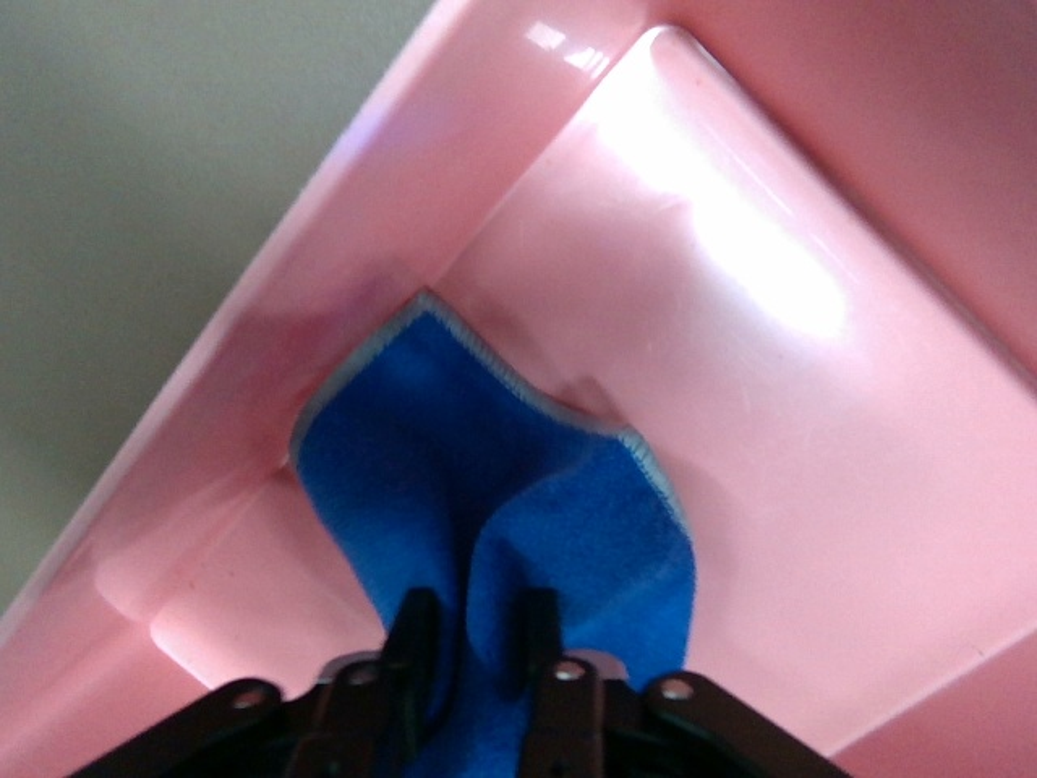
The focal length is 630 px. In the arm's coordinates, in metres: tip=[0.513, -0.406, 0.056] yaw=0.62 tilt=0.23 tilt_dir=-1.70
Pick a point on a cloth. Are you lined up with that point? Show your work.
Cloth: at (456, 482)
Where the gripper would land: (481, 619)
Offset right in the picture ≈ -0.012 m
Offset up in the picture ≈ 0.026 m
Picture right, in the arm's axes = (cos(yaw), sin(yaw)) = (cos(0.62), sin(0.62)) = (0.814, 0.581)
Picture up, in the arm's axes = (-sin(yaw), cos(yaw)) = (-0.581, 0.814)
Move = offset right · picture right + offset up · picture up = -0.012 · (0.814, 0.581) + 0.026 · (-0.581, 0.814) = (-0.025, 0.014) m
Goal = tip + move = (0.513, -0.406) + (-0.025, 0.014) = (0.488, -0.392) m
Length of the move = √((-0.025)² + 0.014²) = 0.029 m
Lined up (within 0.02 m)? 0.029 ≥ 0.02, so no
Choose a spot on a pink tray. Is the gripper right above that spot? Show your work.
Pink tray: at (556, 166)
Where the gripper would land: (481, 619)
Offset right in the picture ≈ 0.014 m
Offset up in the picture ≈ 0.116 m
Picture right, in the arm's axes = (cos(yaw), sin(yaw)) = (cos(0.62), sin(0.62)) = (0.814, 0.581)
Picture up, in the arm's axes = (-sin(yaw), cos(yaw)) = (-0.581, 0.814)
Move = offset right · picture right + offset up · picture up = 0.014 · (0.814, 0.581) + 0.116 · (-0.581, 0.814) = (-0.056, 0.103) m
Goal = tip + move = (0.513, -0.406) + (-0.056, 0.103) = (0.457, -0.303) m
Length of the move = √((-0.056)² + 0.103²) = 0.117 m
Lined up (within 0.02 m)? 0.117 ≥ 0.02, so no
